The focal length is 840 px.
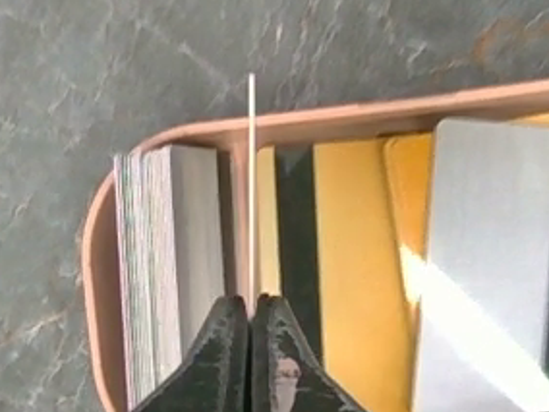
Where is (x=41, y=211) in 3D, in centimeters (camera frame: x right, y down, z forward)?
(-8.0, 0.2, 28.6)

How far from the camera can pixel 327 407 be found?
0.09 m

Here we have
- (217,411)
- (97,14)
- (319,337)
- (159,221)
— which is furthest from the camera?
(97,14)

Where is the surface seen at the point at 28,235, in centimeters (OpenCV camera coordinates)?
(-8.5, 1.0, 28.7)

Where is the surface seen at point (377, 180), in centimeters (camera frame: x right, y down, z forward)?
(3.0, -0.7, 24.2)

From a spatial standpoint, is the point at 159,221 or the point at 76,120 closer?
the point at 159,221

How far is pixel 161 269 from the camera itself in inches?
8.62

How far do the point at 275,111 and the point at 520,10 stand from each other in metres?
0.08

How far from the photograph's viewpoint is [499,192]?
0.758ft

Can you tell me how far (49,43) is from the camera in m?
0.28

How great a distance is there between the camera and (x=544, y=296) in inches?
9.05

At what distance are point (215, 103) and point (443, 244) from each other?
0.09 metres

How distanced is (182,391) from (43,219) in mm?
199

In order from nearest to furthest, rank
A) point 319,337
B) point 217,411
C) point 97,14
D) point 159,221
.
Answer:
1. point 217,411
2. point 159,221
3. point 319,337
4. point 97,14

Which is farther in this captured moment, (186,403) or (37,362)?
(37,362)

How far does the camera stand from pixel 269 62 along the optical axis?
10.54 inches

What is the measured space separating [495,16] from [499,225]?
6.6cm

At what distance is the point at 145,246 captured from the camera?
21.9 cm

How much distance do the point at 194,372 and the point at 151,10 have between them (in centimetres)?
19.3

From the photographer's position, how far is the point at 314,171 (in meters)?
0.24

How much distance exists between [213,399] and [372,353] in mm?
150

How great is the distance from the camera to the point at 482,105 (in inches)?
8.87
